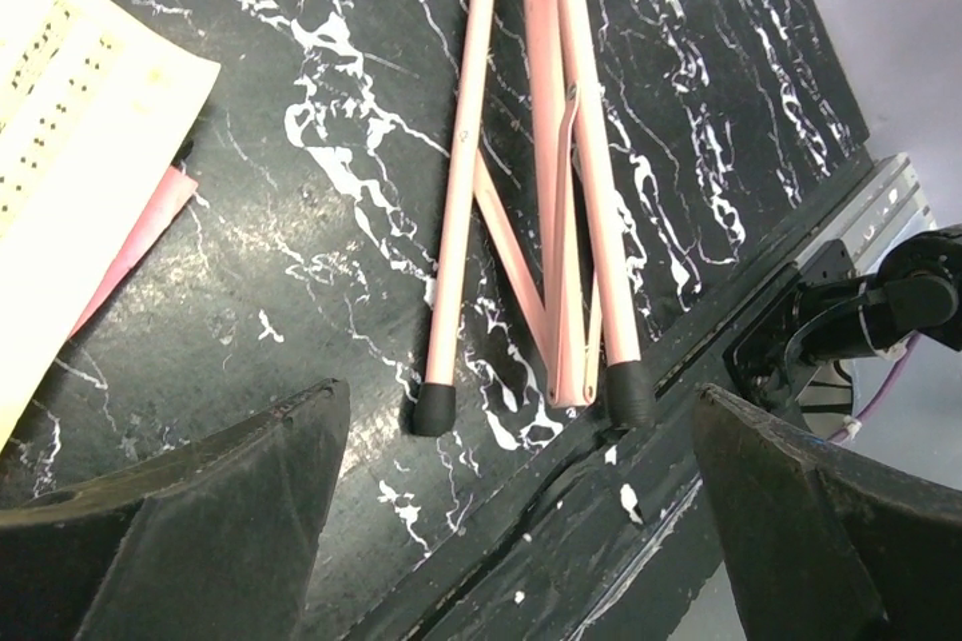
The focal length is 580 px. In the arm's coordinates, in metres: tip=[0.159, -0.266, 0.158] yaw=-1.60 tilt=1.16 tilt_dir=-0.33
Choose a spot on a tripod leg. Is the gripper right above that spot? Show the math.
Tripod leg: at (432, 419)
Going straight down, the gripper lands at: (348, 413)
Offset right in the image ≈ 0.036 m
Offset up in the image ≈ -0.003 m
Image right, in the arm's axes = (cos(yaw), sin(yaw)) = (cos(-1.60), sin(-1.60)) = (-0.029, -1.000)
Image up, in the arm's axes = (-sin(yaw), cos(yaw)) = (1.000, -0.029)
Move = offset right × image right + offset up × image up = 0.036 × (-0.029, -1.000) + (-0.003) × (1.000, -0.029) = (-0.004, -0.036) m
Goal = tip + move = (0.159, -0.266) + (-0.004, -0.036) = (0.155, -0.302) m
Distance to move = √((-0.004)² + (-0.036)²) = 0.036 m
Lined up (within 0.02 m)? 0.036 ≥ 0.02, so no
